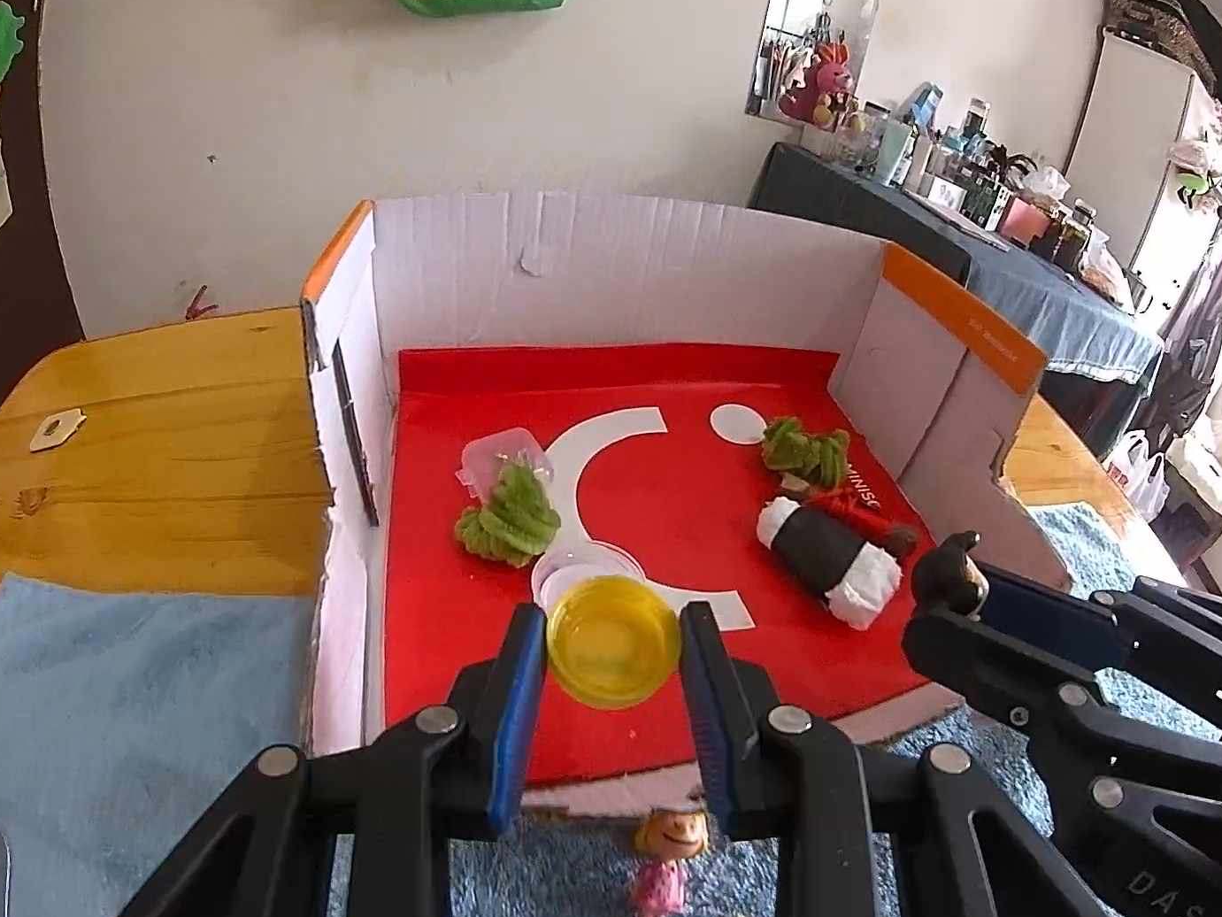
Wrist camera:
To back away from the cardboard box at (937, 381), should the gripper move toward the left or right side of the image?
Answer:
Left.
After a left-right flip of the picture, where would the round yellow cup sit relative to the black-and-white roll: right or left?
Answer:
Right.
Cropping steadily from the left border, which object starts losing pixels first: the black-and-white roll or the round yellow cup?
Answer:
The round yellow cup.
